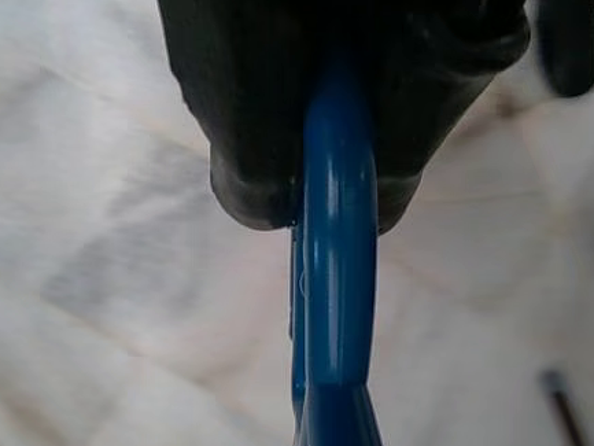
[request] Compared with the spot at x=262, y=176, is the spot at x=163, y=209 farther from the camera? Write 1 for yes and 0 for no.
[reply] 1
[request] Ranking the spot at x=335, y=351 and the spot at x=100, y=232 by distance from the camera, which comes out farther?
[reply] That would be the spot at x=100, y=232.
[request] Please report the distance between the lens and the spot at x=4, y=99.
[reply] Roughly 627 millimeters from the viewpoint.
[request] camera to the spot at x=276, y=169 distance pls
[reply] Around 74 millimeters.
[request] I need to know: is the spot at x=291, y=94 over 30 millimeters from the camera? Write 1 for yes and 0 for no.
[reply] 1
